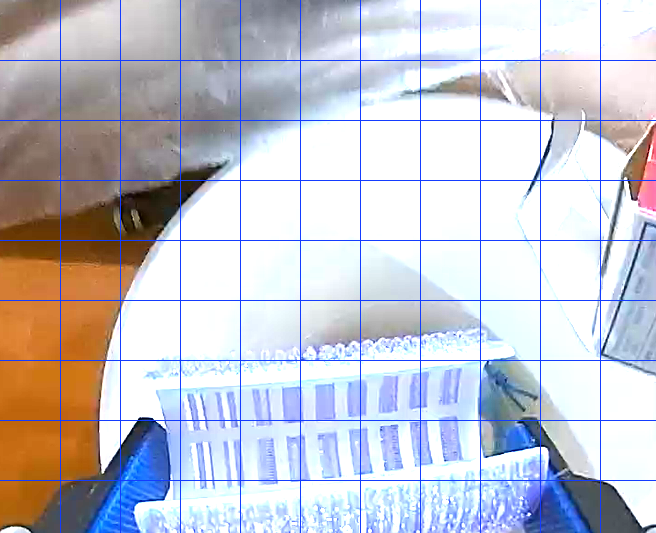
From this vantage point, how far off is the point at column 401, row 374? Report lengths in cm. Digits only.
10.3
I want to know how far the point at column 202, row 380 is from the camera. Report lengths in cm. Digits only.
10.0
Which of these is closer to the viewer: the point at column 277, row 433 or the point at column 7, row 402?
point at column 277, row 433
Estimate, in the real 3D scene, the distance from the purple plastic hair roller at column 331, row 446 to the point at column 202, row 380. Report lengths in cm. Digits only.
2.7
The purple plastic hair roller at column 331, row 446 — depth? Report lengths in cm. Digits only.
10.3
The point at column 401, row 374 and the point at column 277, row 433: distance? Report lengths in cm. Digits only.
2.6
